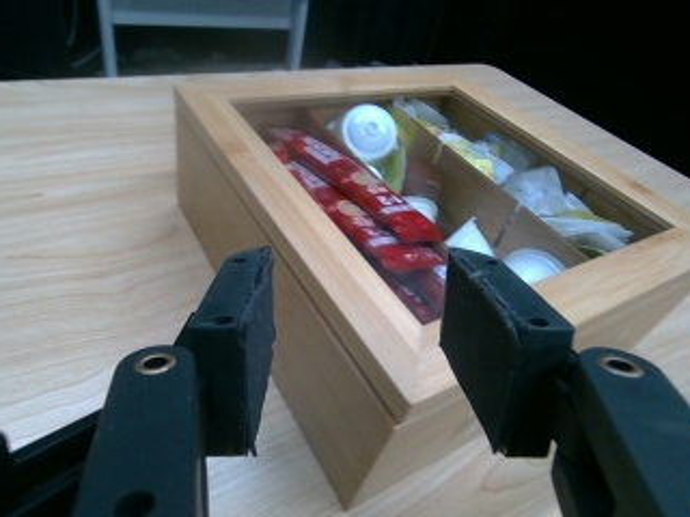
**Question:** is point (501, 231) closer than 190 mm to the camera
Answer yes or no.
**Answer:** No

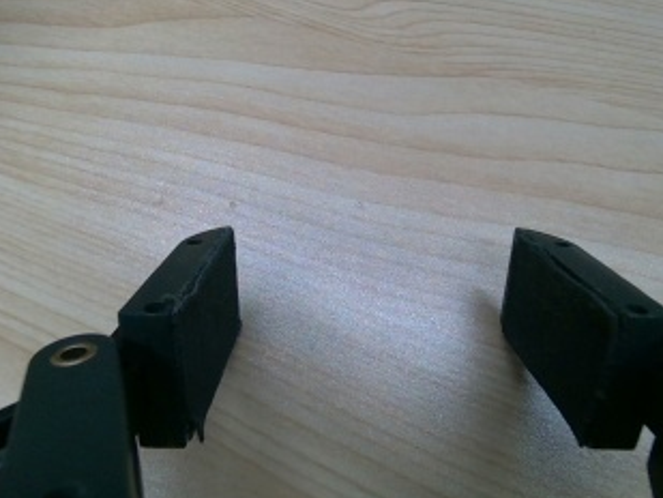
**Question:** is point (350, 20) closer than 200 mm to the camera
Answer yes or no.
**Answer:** Yes

